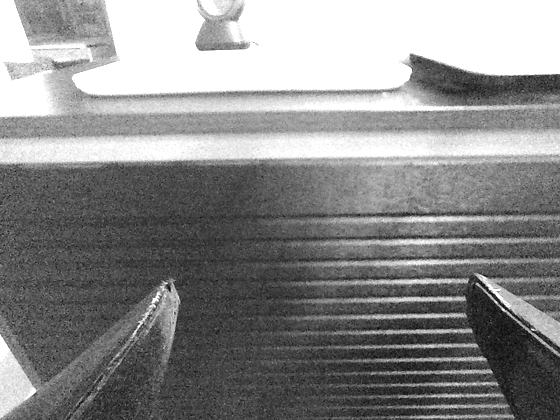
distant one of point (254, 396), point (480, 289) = point (254, 396)
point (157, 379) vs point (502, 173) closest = point (157, 379)
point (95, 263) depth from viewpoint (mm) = 322
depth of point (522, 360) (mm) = 77
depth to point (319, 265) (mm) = 314
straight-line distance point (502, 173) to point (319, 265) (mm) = 166
